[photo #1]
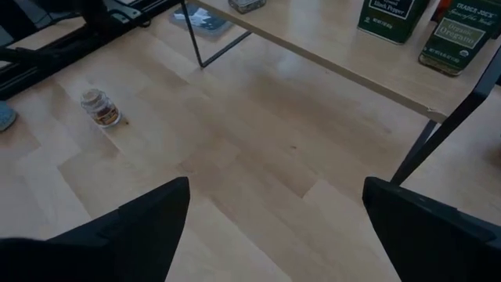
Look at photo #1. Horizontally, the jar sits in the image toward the left.
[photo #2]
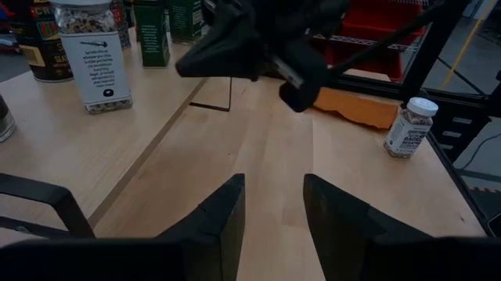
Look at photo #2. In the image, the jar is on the right.
